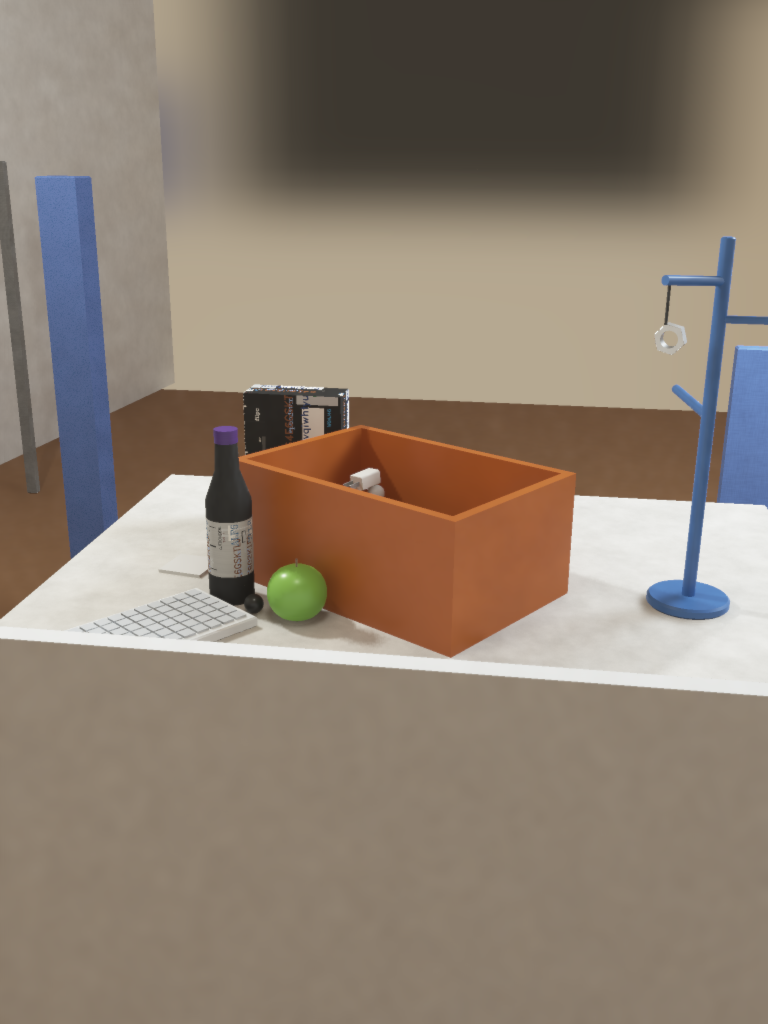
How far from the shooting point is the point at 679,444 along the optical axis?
5.075m

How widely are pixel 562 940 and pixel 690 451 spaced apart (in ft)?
14.430

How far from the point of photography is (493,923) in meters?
0.812

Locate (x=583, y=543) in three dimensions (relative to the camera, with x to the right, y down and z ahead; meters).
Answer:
(0.306, 0.048, 1.588)

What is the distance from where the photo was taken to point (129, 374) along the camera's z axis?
5.766 meters

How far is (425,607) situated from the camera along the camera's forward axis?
1227mm

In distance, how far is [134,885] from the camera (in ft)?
2.794

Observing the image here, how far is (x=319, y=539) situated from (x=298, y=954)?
1.886 ft

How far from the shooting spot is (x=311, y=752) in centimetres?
78.6

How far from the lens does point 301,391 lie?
159.0cm

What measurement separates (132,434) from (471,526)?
13.831 feet

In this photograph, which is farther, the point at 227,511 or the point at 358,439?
the point at 358,439

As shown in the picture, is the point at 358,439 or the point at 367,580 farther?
the point at 358,439

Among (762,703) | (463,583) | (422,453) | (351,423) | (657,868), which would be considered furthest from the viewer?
(351,423)

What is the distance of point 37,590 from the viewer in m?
1.397

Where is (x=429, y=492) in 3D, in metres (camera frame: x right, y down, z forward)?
(0.066, -0.028, 1.508)

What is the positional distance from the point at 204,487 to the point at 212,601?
1.795ft
